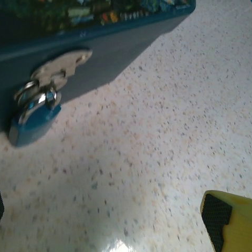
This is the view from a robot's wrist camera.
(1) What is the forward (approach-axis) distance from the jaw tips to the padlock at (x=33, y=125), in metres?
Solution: That'd be 0.015 metres.
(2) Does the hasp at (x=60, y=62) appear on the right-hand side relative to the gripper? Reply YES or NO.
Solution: NO.
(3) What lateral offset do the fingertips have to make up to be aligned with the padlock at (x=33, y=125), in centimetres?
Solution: It's 3.0 centimetres to the left.
